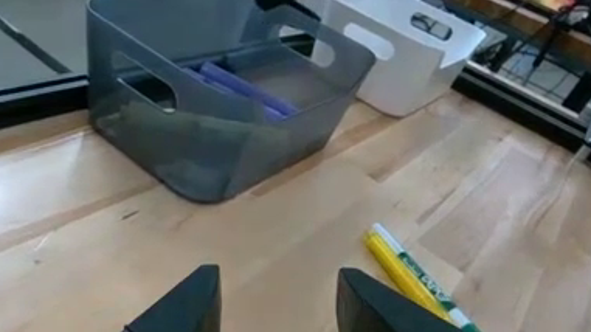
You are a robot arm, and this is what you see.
Q: what is distance of the spot at (297, 104) to the camera
A: about 46.5 cm
Q: Which has more distance from the camera: the spot at (110, 197) or the spot at (303, 51)?
A: the spot at (303, 51)
Q: Next: depth of the spot at (565, 169) minus depth of the spot at (239, 233).
A: about 27.7 cm
Q: What distance is there between the spot at (297, 104) and the spot at (140, 145)?
A: about 18.3 cm
Q: Can you tell if the spot at (140, 145) is more than 70 cm away from the camera? Return a boolean.
A: false
Q: For this image, determine the depth of the spot at (225, 194).
A: about 32.5 cm
